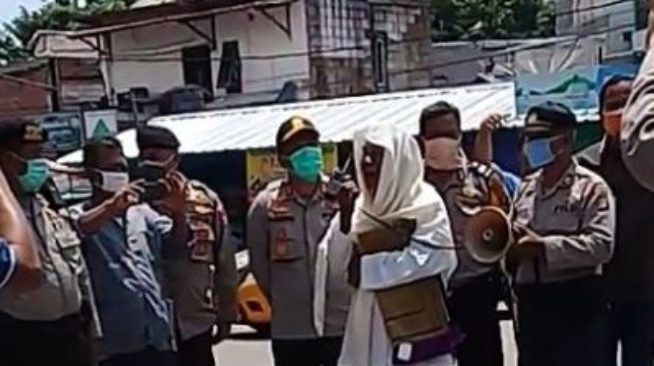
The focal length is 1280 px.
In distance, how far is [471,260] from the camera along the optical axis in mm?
5833

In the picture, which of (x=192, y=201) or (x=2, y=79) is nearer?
(x=192, y=201)

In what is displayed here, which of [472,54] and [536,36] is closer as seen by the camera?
[472,54]

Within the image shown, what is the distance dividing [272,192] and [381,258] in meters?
1.10

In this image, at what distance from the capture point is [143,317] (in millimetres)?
5756

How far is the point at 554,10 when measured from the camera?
2011 inches

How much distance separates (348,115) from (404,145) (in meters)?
16.5

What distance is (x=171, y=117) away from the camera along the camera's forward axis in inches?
1102

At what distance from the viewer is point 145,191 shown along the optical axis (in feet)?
19.9

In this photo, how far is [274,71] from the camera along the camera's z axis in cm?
3303

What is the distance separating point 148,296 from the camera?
579 centimetres

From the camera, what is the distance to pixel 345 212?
18.0 ft

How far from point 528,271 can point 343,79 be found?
28.4m

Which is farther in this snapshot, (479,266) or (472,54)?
(472,54)

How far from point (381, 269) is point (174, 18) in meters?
29.2

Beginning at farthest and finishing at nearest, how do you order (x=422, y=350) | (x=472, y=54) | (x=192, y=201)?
(x=472, y=54) → (x=192, y=201) → (x=422, y=350)

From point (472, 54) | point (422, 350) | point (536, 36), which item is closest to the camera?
point (422, 350)

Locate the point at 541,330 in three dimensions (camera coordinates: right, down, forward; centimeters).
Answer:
(94, 64, 557)

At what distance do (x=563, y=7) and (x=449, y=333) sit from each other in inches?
1803

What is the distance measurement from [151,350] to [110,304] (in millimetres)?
279

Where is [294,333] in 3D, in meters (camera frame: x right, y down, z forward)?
(-0.15, 0.70, 5.97)

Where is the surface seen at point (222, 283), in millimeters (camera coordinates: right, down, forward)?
(-527, 502, 6453)

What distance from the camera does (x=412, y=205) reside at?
5.19 meters
